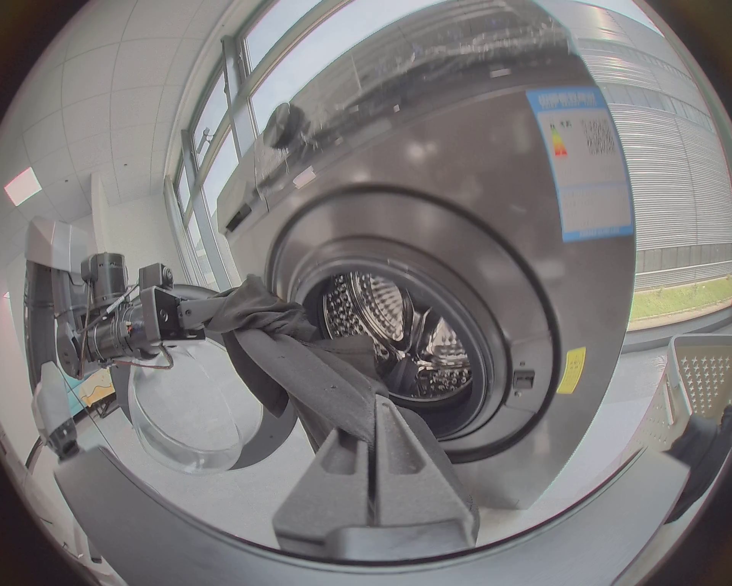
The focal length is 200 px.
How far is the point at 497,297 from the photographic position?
0.152 meters

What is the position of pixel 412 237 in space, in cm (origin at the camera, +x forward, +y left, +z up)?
(17.5, -4.3, 5.0)

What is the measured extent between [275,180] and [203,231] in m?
2.792

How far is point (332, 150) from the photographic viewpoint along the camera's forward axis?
6.57 inches

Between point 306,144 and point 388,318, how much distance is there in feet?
1.633

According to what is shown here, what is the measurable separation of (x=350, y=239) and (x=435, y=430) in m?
0.303

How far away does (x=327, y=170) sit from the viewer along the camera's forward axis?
0.590ft

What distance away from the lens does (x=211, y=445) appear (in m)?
0.308

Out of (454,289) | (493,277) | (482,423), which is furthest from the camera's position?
(482,423)

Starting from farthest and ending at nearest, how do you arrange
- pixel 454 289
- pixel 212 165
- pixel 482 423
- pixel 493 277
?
pixel 212 165, pixel 482 423, pixel 454 289, pixel 493 277

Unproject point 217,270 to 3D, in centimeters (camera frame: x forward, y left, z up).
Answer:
(216.1, 189.7, 28.6)

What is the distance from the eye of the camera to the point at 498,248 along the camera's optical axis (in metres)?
0.135

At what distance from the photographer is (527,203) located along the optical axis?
0.358 ft

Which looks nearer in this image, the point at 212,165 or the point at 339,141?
the point at 339,141

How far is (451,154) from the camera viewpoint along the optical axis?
123 millimetres

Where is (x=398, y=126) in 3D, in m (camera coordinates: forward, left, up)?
(0.130, -0.026, 0.134)

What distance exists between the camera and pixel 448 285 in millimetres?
175

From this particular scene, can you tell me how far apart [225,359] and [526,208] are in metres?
0.468

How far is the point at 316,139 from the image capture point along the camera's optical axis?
0.165 metres

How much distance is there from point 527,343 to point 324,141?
0.896 ft

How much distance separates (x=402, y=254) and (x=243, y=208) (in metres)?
0.274

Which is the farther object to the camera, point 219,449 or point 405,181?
point 219,449

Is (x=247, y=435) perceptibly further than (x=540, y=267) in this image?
Yes
